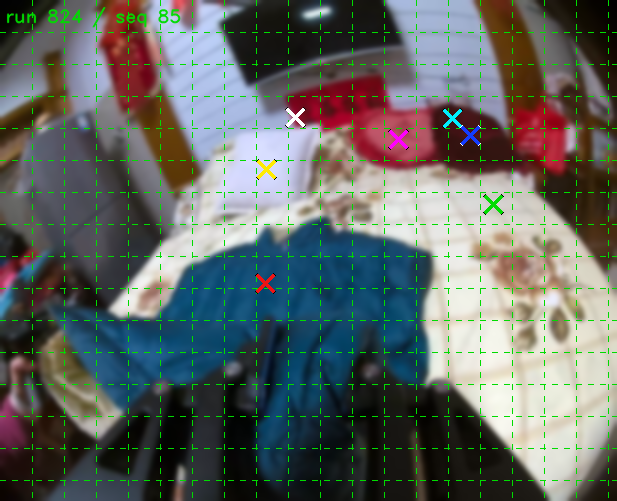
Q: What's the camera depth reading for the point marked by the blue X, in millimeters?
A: approx. 714 mm
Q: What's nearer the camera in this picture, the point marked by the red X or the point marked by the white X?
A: the point marked by the red X
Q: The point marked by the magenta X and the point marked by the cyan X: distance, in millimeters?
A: approx. 310 mm
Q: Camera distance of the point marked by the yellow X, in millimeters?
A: approx. 846 mm
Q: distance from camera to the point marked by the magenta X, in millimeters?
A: approx. 842 mm
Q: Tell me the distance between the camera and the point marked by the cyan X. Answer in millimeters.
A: approx. 739 mm
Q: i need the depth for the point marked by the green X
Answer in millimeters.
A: approx. 441 mm
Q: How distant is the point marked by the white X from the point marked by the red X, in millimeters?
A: approx. 990 mm
